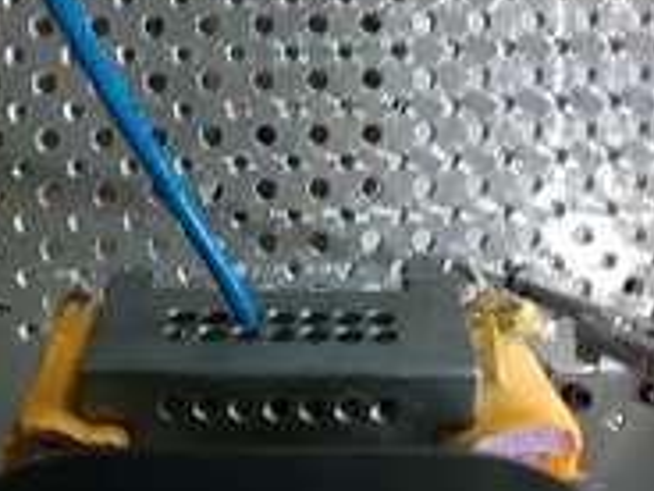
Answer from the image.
Is the surface at (367, 136) out past 40 in from the camera?
no

Distance, the surface at (431, 122) to the surface at (239, 265)? Tell me briefly.
I'd say 3.5 in.

Find the distance between the surface at (367, 136) and the surface at (314, 76). Tell me briefly.
About 1.2 in apart.

